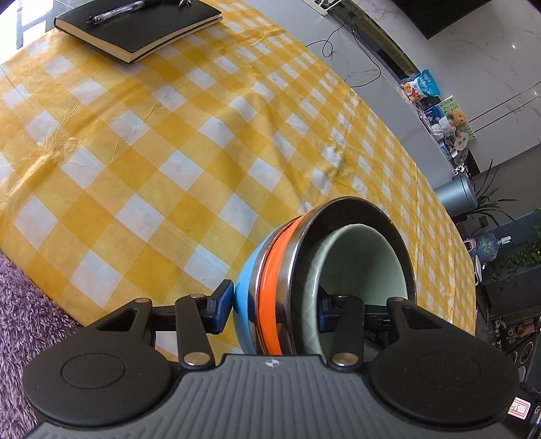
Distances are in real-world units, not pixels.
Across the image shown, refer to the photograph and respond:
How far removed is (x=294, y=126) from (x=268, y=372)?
0.295 metres

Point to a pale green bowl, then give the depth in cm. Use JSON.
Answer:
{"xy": [365, 263], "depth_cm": 15.8}

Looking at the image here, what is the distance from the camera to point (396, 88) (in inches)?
48.13

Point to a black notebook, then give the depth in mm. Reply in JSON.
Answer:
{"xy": [142, 30], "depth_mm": 183}

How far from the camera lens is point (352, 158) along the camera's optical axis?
1.168 ft

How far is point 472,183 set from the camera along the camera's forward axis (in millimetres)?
1528

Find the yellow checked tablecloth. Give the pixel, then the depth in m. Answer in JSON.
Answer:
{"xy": [135, 152], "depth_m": 0.174}

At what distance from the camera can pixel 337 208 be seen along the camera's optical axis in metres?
0.138

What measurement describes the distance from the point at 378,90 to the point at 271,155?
139.8cm

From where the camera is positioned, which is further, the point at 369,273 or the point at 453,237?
the point at 453,237

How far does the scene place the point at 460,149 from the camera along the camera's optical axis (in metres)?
1.413

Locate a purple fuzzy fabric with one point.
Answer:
(20, 304)

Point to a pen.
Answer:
(114, 12)

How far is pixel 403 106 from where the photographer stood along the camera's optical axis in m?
1.265

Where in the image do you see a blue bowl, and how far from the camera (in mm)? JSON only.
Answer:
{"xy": [244, 293], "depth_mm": 118}

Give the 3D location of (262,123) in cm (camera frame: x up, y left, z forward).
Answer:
(11.4, 1.0, 26.6)

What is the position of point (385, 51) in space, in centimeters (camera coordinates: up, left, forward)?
(114.6, -75.1, 124.0)

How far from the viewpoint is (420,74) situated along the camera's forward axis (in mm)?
1226

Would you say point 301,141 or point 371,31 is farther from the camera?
point 371,31

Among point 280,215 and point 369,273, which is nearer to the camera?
point 369,273

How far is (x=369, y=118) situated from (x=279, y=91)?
0.251 metres

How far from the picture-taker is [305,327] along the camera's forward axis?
0.102 metres

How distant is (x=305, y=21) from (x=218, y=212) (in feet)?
4.776
